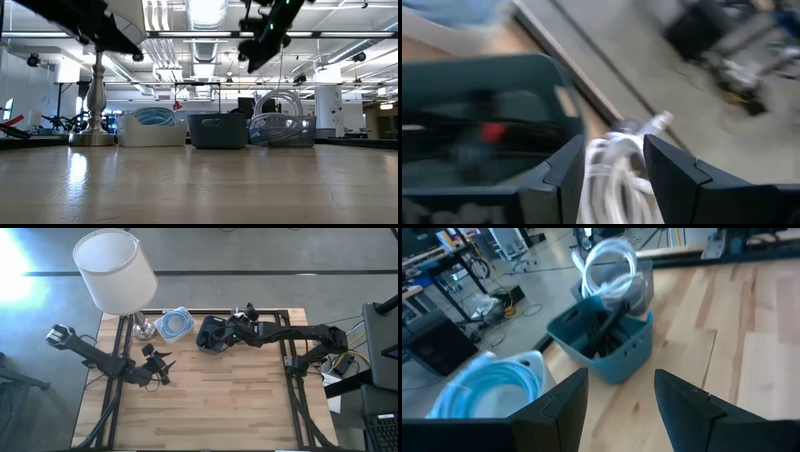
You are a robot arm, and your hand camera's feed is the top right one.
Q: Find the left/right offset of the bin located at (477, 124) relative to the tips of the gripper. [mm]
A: To line the gripper up with the bin located at (477, 124), it needs to move 159 millimeters left.
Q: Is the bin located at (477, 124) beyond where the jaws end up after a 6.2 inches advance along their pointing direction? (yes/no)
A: no
